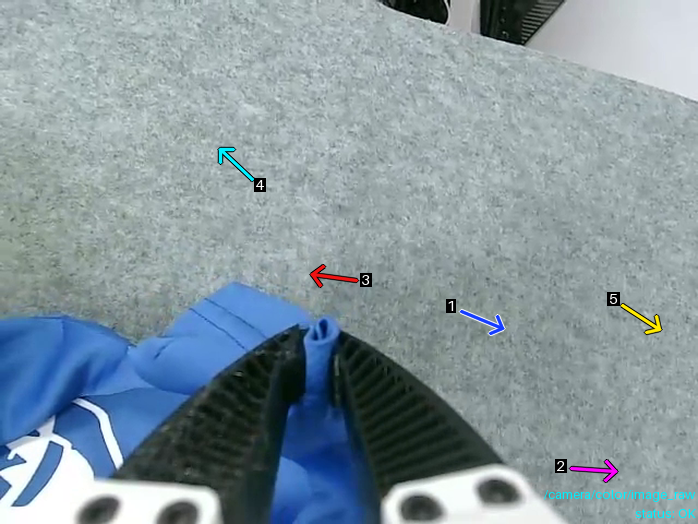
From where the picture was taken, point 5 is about 330 mm away.
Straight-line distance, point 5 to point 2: 97 mm.
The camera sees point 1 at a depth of 310 mm.
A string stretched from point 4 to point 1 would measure 206 mm.
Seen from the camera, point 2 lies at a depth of 302 mm.
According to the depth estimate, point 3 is 293 mm from the camera.
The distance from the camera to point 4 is 299 mm.
